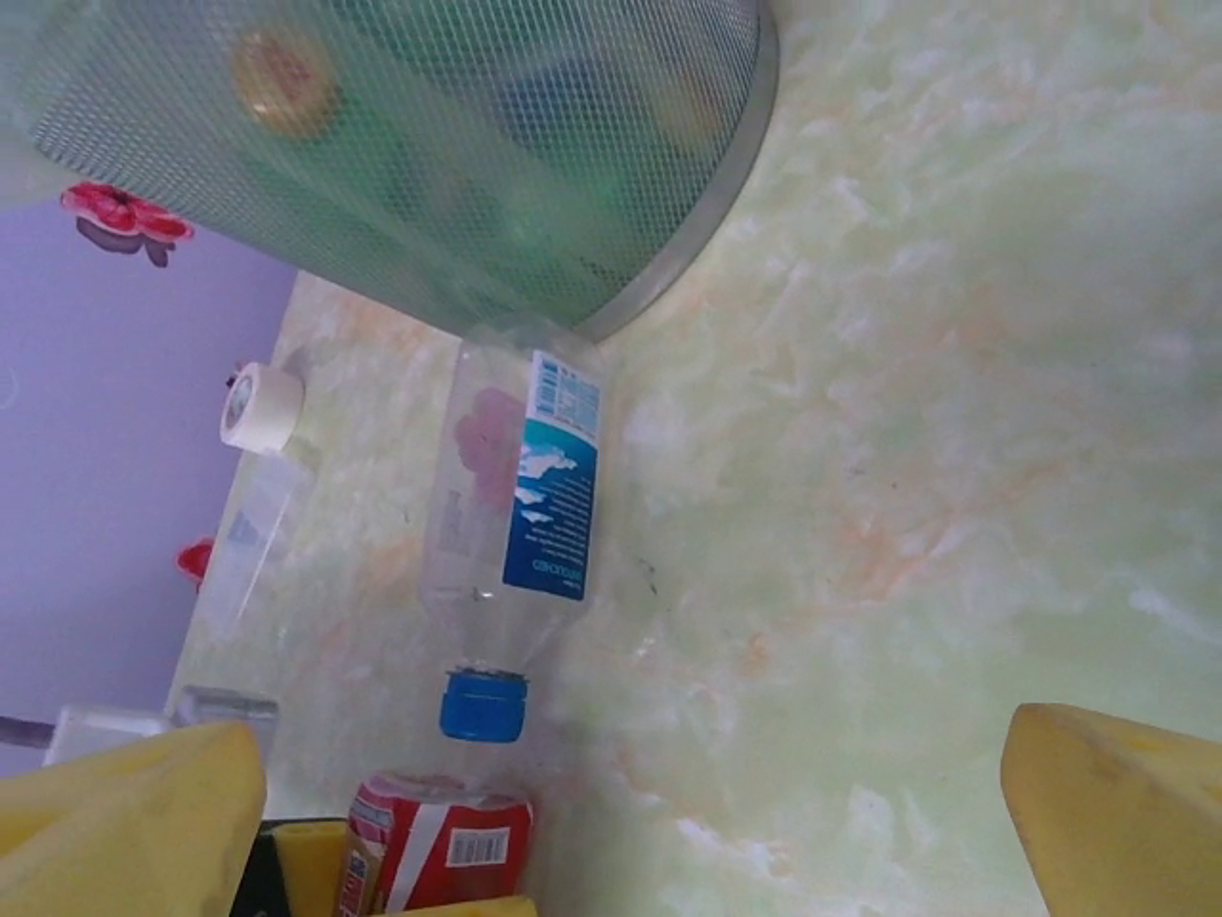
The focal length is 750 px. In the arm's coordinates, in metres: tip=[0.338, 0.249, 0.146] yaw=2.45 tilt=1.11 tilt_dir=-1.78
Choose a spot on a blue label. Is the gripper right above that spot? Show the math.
Blue label: at (524, 507)
Spot straight below the gripper: (1005, 790)
Error right in the picture ~ -0.125 m
Error up in the picture ~ 0.099 m
Picture right, in the arm's axes = (cos(yaw), sin(yaw)) = (cos(2.45), sin(2.45)) = (-0.770, 0.638)
Picture up, in the arm's axes = (-sin(yaw), cos(yaw)) = (-0.638, -0.770)
Move = error right * picture right + error up * picture up = -0.125 * (-0.770, 0.638) + 0.099 * (-0.638, -0.770) = (0.033, -0.156) m
Goal = tip + move = (0.338, 0.249) + (0.033, -0.156) = (0.371, 0.093) m
Distance to move = sqrt(0.033**2 + (-0.156)**2) = 0.159 m
Lined up (within 0.02 m)? 0.159 >= 0.02, so no
